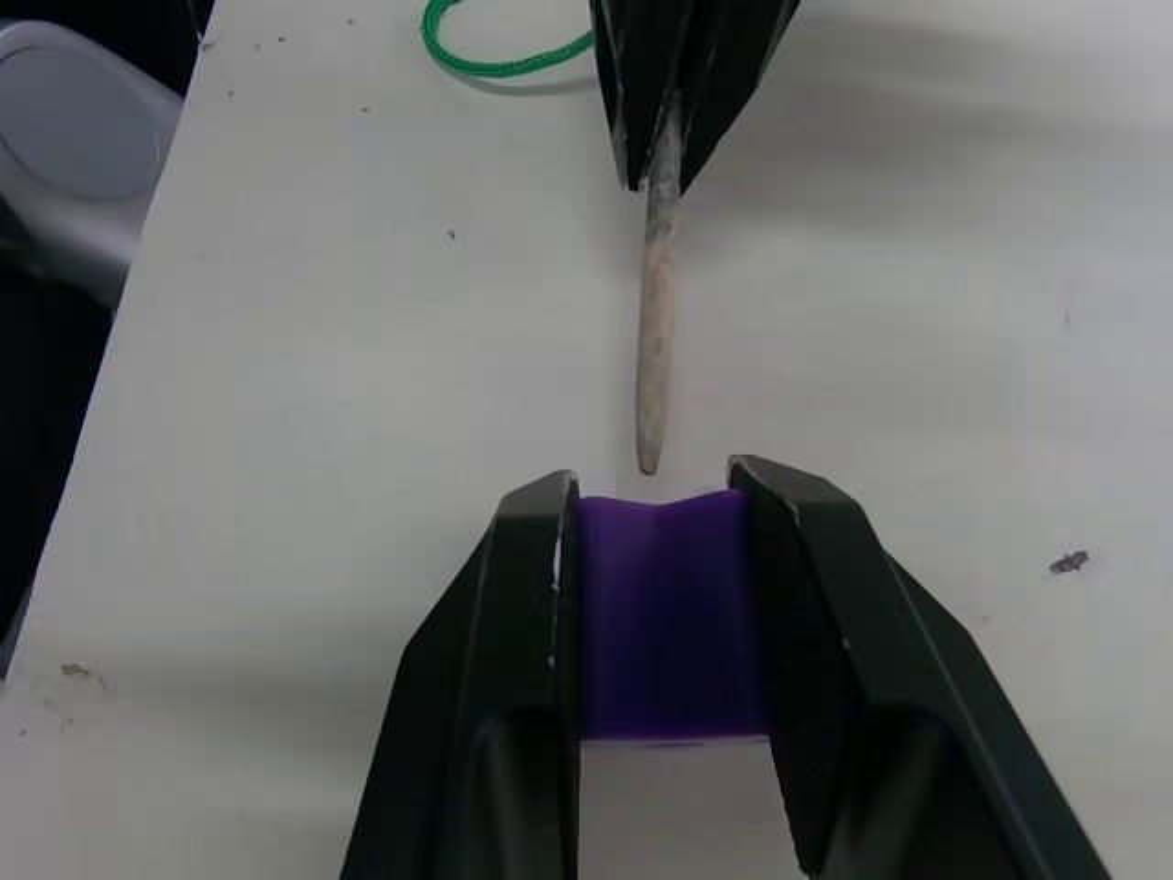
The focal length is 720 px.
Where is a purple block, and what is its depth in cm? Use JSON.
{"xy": [669, 604], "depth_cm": 8.2}
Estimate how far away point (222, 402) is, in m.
0.117
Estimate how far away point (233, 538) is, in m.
0.111
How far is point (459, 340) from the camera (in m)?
0.123
